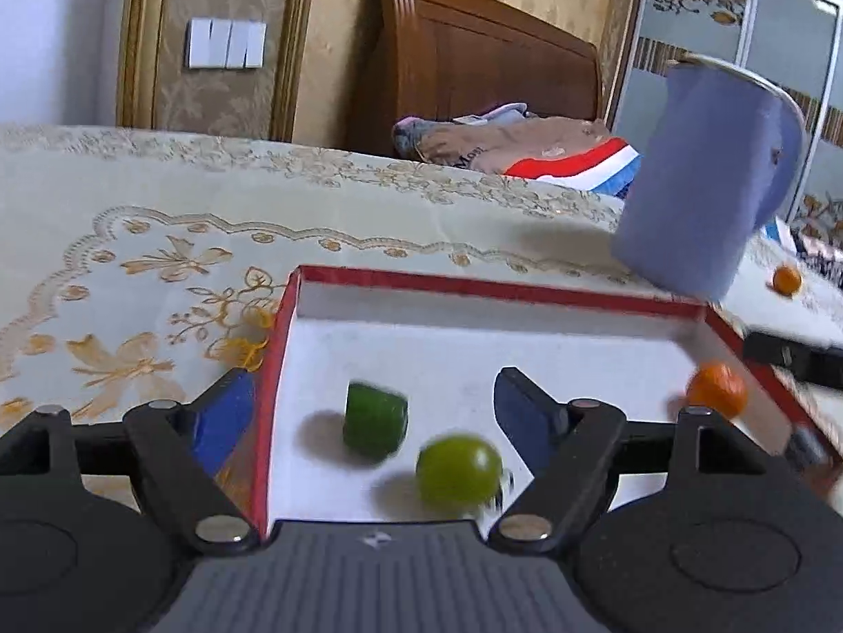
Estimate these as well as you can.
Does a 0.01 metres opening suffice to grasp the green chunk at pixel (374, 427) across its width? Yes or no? No
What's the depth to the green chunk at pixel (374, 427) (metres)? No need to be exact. 0.21 metres
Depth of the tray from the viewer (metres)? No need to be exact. 0.31 metres
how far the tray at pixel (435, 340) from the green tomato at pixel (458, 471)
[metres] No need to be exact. 0.13 metres
